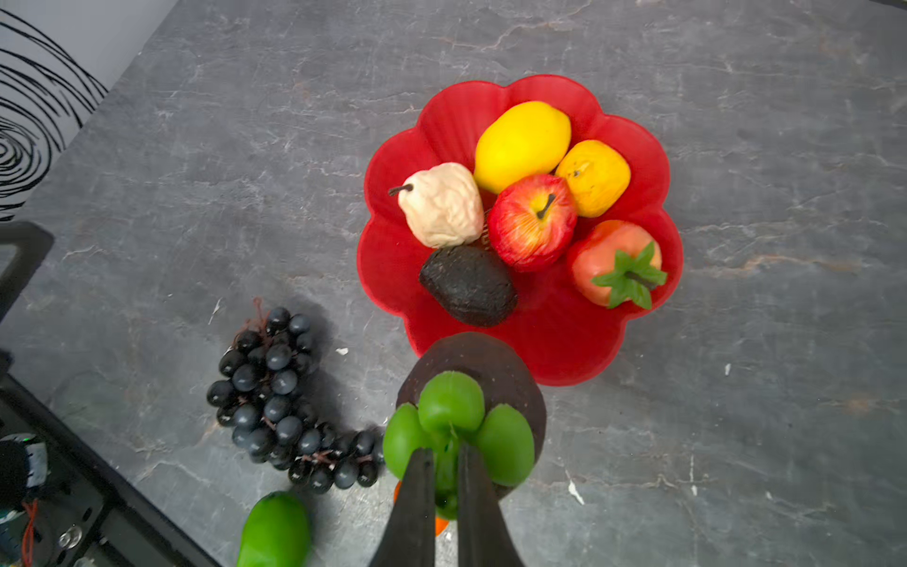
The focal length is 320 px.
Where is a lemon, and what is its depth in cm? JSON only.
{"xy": [521, 148], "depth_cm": 25.3}
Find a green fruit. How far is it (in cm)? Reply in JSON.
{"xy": [275, 544], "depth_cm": 22.4}
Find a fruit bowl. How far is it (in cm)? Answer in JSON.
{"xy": [565, 335], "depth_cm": 25.0}
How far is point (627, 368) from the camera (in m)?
0.260
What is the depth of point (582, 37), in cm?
34.7
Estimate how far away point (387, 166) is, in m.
0.285
